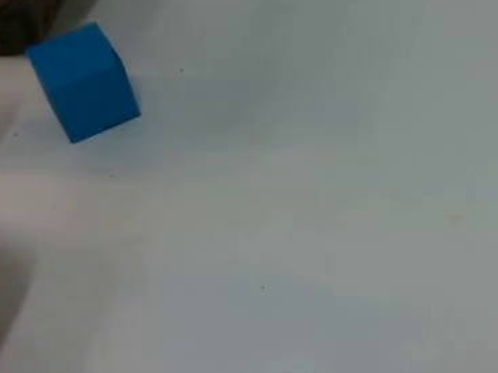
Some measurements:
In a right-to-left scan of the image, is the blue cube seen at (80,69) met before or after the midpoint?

after

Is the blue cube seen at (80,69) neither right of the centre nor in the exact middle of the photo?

yes

